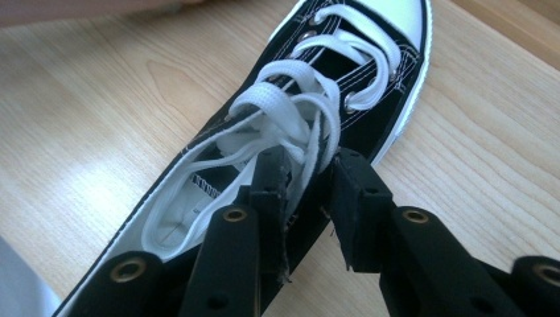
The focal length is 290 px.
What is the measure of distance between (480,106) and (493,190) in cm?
5.7

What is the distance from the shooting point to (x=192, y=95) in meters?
0.183

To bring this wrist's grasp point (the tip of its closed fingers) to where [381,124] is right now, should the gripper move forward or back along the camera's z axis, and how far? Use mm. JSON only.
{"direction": "forward", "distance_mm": 31}

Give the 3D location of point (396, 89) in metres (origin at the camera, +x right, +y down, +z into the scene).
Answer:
(0.060, -0.035, 0.146)

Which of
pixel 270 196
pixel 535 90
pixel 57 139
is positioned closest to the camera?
pixel 270 196

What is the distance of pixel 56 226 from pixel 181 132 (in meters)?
0.086

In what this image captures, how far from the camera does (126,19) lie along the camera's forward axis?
0.639 ft

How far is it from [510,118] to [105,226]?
0.261 meters

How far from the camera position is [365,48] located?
0.130 metres

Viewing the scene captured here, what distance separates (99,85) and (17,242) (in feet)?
0.329

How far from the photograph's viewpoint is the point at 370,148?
14.2 cm

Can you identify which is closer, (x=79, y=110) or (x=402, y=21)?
(x=402, y=21)

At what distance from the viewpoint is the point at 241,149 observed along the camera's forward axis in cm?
9.8

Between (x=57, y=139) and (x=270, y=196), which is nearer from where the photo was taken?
(x=270, y=196)

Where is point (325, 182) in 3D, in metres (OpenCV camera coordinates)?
(0.016, 0.008, 0.097)

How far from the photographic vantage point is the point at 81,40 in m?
0.189

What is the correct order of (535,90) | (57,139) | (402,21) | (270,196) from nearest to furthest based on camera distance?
(270,196) < (402,21) < (57,139) < (535,90)

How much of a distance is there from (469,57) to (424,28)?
67 millimetres

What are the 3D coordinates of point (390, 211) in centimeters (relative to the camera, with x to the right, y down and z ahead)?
(2.9, 1.4, 7.4)

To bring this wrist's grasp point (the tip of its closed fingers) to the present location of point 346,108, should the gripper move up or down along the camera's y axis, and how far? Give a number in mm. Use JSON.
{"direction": "up", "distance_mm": 28}

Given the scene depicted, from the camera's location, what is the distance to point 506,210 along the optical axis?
0.172m

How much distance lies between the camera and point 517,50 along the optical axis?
0.663 feet

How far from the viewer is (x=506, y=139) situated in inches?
7.25

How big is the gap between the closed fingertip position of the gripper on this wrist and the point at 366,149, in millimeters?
46

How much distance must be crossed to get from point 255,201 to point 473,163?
166 mm

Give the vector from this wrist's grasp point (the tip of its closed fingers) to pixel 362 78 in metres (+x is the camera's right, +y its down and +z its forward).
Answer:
(0.028, -0.042, 0.015)
